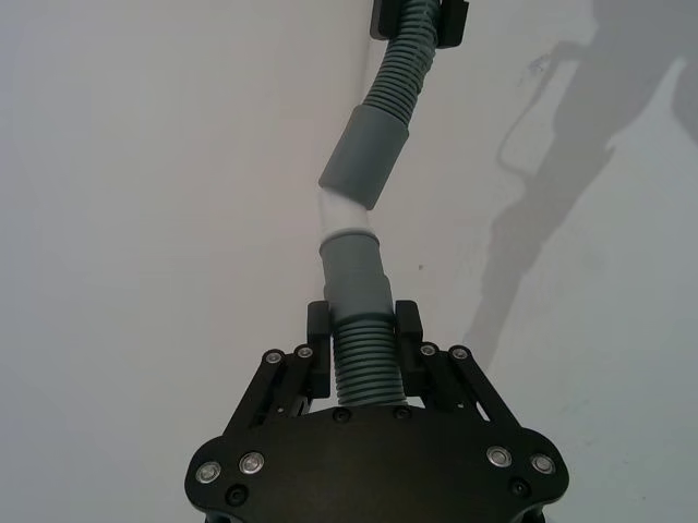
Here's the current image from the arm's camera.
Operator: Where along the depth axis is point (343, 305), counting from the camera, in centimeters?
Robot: 15.5 centimeters.
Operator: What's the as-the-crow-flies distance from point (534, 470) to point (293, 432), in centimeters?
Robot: 5.6 centimeters.
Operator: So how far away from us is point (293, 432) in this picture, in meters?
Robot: 0.106 meters.
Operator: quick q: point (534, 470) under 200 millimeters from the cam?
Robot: Yes.
